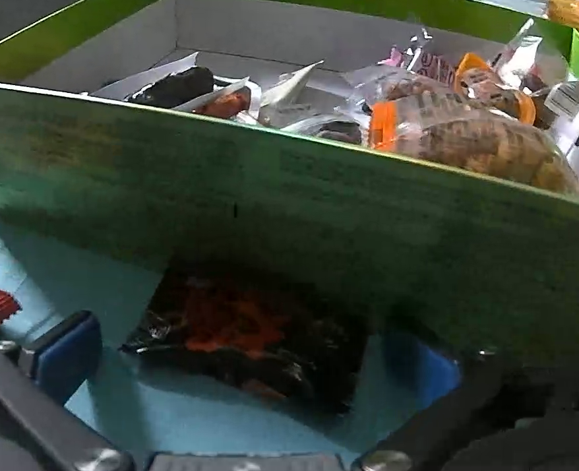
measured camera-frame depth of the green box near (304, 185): 13.0 cm
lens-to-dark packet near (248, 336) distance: 14.3 cm
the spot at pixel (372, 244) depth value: 13.6 cm
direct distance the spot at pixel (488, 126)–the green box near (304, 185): 6.7 cm
